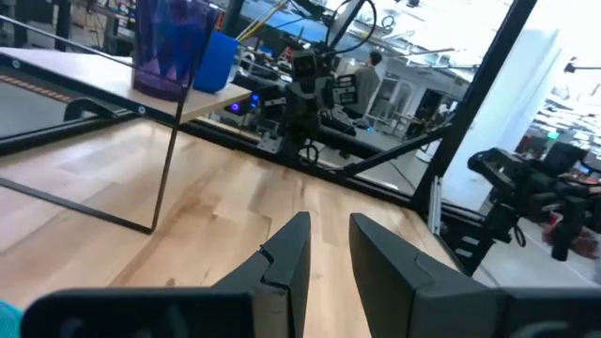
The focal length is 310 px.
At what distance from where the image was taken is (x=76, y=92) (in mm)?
316

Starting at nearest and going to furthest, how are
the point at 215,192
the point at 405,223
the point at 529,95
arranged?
the point at 215,192 < the point at 405,223 < the point at 529,95

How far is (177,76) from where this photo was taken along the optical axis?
1.165 feet

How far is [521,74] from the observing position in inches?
132.64

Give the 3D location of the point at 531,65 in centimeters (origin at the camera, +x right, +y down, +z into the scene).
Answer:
(251.3, -118.3, 332.1)

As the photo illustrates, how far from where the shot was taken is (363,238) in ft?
0.282

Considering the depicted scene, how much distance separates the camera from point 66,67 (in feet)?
1.121

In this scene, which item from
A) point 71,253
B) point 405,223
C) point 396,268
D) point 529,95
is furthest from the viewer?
point 529,95

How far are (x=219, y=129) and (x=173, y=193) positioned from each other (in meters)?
0.344

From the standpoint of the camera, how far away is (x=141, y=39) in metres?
0.336

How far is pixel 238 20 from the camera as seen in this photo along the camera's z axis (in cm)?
116.2

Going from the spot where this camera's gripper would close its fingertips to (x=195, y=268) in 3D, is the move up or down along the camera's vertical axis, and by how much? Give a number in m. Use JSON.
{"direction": "down", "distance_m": 0.086}

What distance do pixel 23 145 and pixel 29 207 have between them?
0.533 feet

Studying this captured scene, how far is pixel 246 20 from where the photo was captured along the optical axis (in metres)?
1.200

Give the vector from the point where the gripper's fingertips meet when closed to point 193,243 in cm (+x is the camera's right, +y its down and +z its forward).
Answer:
(-14.3, 6.8, 26.0)

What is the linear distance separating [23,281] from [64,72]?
8.27 inches

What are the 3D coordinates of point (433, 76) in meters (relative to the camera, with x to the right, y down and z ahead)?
(1.925, -1.419, 4.479)

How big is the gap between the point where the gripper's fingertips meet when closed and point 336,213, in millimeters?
512

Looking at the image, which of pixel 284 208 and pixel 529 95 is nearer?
pixel 284 208

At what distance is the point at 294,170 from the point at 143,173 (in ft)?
1.181

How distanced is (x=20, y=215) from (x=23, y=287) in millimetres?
111

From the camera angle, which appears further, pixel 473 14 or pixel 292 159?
pixel 473 14

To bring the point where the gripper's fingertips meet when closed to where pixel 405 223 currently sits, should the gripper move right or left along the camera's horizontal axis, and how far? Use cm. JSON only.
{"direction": "right", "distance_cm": 22.4}

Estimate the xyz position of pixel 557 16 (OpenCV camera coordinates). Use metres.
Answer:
(2.655, -1.631, 3.152)

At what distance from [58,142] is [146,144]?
142 millimetres

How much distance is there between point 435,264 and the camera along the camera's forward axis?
6.8cm

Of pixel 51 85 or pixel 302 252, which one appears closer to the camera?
pixel 302 252
